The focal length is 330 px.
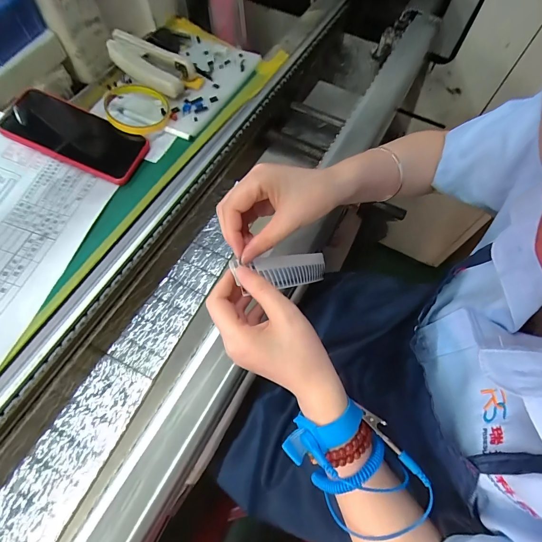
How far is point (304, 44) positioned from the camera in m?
0.547

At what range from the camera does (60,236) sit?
0.379 m

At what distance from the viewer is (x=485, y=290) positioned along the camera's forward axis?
10.31 inches

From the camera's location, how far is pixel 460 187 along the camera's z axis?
356 millimetres

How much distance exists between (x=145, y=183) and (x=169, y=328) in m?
0.193

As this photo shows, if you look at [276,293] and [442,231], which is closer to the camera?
[276,293]

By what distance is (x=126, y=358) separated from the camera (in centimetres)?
42.7

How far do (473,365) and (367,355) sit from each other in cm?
21.0

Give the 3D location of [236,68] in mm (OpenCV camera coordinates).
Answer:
(-53, -308, 504)

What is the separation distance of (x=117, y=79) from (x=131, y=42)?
2.91 inches

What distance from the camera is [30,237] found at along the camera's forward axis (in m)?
0.371

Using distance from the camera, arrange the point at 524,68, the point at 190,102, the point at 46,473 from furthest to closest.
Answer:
1. the point at 524,68
2. the point at 190,102
3. the point at 46,473

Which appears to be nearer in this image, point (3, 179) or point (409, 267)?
point (3, 179)

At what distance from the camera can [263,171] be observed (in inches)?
10.44

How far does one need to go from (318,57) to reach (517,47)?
0.335 m

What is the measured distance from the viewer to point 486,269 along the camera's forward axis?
278 mm

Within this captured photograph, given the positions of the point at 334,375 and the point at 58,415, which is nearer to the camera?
the point at 334,375

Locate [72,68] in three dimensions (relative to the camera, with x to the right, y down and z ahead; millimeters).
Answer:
(-325, -333, 542)

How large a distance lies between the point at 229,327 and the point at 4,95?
492 millimetres

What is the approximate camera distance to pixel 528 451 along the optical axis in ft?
0.619

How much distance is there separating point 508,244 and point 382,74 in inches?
17.44

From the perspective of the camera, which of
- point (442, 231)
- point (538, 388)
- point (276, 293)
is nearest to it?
point (538, 388)

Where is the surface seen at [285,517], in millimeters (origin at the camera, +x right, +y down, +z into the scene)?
(18, 304, 407)
